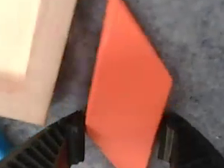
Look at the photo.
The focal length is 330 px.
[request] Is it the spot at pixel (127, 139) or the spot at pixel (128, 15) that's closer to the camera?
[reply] the spot at pixel (128, 15)
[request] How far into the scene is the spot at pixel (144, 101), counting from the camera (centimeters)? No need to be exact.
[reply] ~12 cm
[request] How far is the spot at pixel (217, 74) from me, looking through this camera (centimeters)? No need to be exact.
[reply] ~11 cm
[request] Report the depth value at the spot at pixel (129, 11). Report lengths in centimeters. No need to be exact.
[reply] ~10 cm
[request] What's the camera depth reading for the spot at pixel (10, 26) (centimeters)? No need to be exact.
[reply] ~11 cm
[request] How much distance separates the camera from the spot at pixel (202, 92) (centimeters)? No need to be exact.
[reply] ~12 cm
